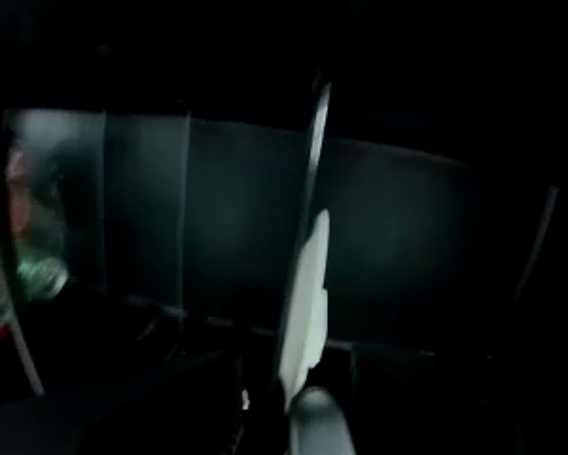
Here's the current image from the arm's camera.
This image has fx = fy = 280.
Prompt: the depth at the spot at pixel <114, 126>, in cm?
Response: Roughly 33 centimetres.

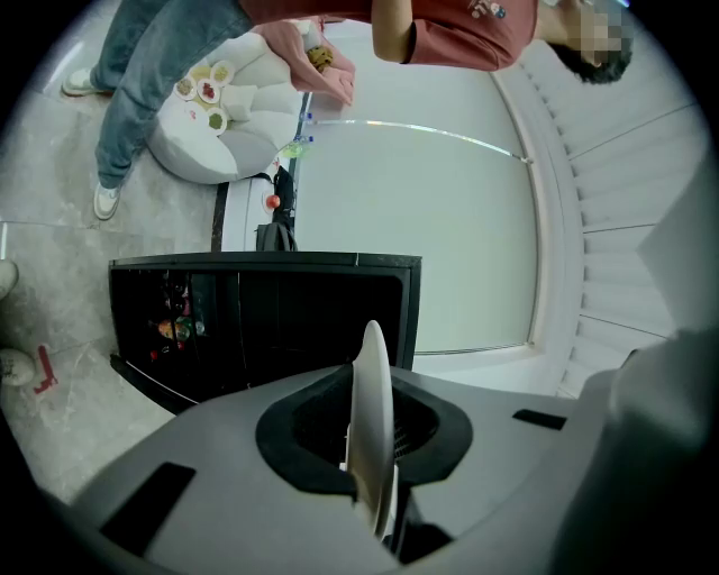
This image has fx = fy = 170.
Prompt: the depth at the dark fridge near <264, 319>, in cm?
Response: Roughly 54 centimetres.

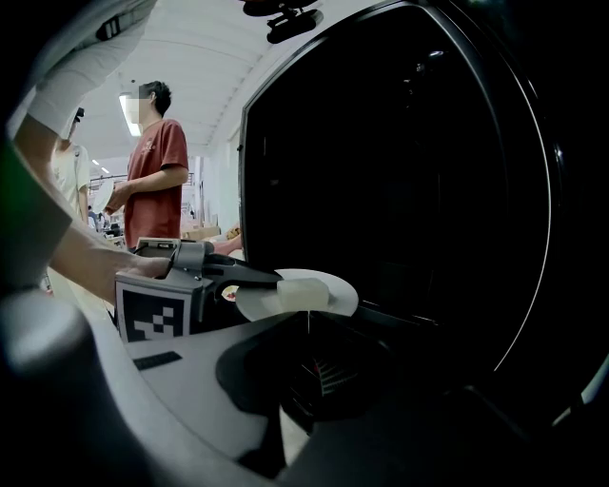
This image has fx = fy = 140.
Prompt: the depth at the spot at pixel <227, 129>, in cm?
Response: Roughly 222 centimetres.

